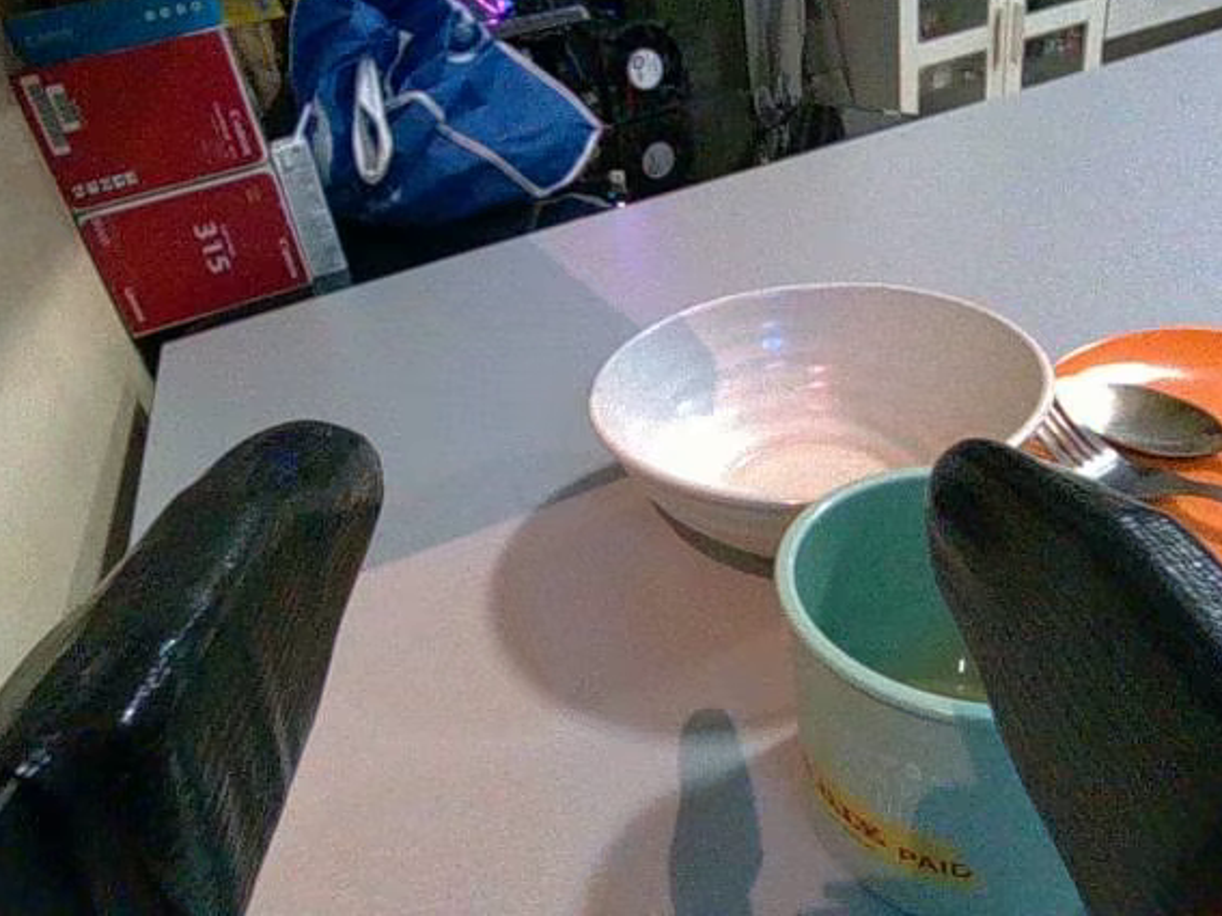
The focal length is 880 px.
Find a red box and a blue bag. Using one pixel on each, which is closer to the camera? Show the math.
Red box: at (173, 139), depth ~ 65.1 cm
Blue bag: at (440, 128), depth ~ 77.2 cm
Comparison: 65.1 < 77.2
Answer: red box
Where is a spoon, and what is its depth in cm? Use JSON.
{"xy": [1141, 419], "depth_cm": 31.7}
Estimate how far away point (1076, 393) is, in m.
0.333
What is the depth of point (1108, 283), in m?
0.439
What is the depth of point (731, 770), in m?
0.236
